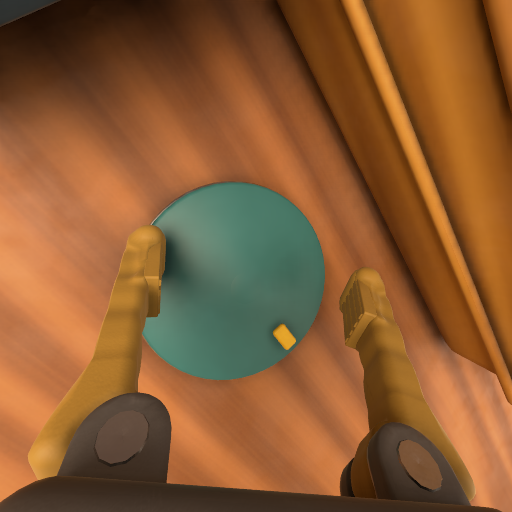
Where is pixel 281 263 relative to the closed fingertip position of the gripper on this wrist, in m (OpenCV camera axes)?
(0.015, -0.002, 0.022)

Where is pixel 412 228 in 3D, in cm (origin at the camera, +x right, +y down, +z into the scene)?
(11.3, -2.0, 17.4)

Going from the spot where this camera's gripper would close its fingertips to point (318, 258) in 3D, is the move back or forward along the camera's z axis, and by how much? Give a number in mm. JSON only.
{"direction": "forward", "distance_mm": 37}

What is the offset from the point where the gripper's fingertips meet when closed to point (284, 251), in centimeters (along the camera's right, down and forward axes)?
(1.7, -1.0, 2.3)

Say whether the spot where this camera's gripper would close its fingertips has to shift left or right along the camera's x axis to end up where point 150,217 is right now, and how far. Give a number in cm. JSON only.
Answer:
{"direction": "left", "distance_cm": 6.5}

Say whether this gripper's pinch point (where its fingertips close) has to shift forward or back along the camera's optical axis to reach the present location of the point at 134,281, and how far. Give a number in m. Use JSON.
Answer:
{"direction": "back", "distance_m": 0.047}

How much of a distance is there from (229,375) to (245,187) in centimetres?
12.2

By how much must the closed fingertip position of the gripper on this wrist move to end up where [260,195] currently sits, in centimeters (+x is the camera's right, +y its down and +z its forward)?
(0.1, -4.5, 1.6)

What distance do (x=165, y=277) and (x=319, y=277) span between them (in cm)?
10.5

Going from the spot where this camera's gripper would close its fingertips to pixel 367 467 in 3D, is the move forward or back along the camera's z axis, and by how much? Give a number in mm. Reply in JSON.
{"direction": "back", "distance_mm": 78}

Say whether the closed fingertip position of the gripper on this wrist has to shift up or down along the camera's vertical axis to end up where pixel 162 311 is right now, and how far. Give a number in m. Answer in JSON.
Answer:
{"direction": "down", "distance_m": 0.025}

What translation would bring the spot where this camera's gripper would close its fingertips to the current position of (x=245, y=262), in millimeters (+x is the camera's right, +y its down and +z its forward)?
(-8, -3, 11)

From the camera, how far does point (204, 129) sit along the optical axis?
0.15 metres

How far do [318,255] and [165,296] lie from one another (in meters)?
0.10

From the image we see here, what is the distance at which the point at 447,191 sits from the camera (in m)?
0.14

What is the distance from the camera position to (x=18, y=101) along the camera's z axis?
118 millimetres

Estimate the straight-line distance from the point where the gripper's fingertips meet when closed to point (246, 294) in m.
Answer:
0.02

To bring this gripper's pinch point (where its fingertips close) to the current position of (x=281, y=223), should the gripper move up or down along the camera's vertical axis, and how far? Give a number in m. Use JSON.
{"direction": "up", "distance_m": 0.028}

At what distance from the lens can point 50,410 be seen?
5.37 inches

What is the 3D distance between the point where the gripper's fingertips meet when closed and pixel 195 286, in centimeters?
3.9
